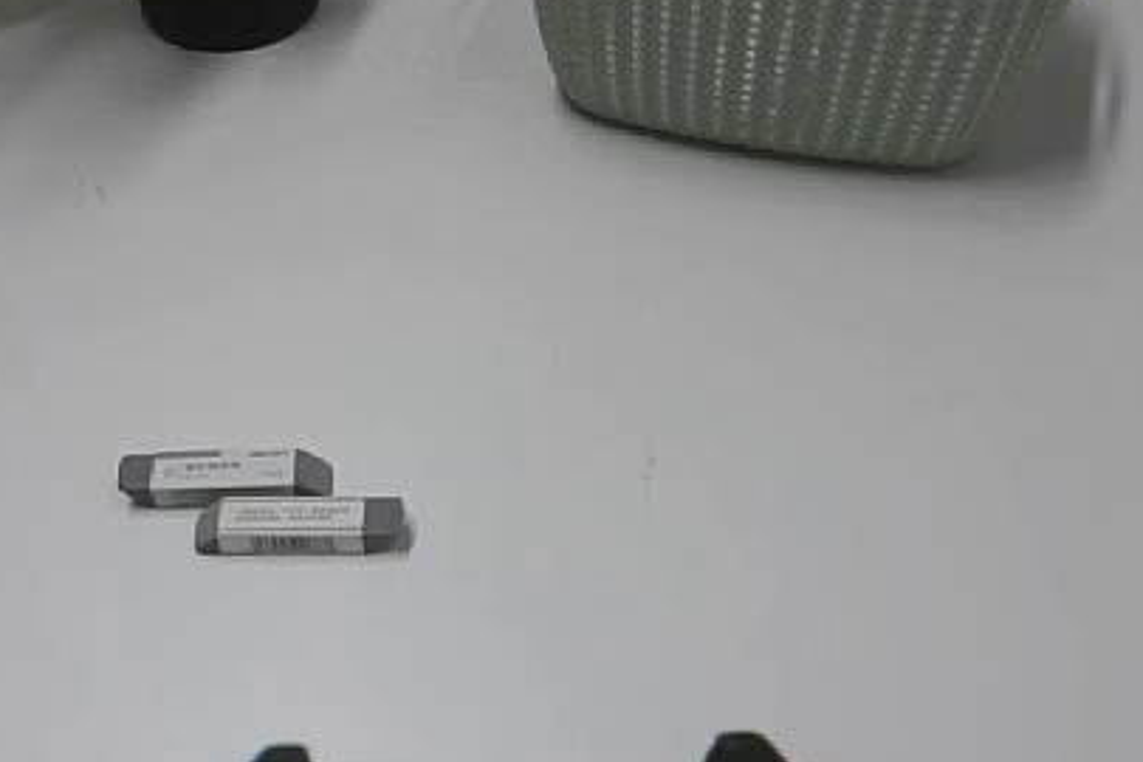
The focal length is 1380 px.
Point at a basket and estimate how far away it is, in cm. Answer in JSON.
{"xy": [836, 49], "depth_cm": 48.1}
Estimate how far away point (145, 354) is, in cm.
46.9
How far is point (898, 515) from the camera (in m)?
0.42
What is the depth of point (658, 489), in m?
0.43
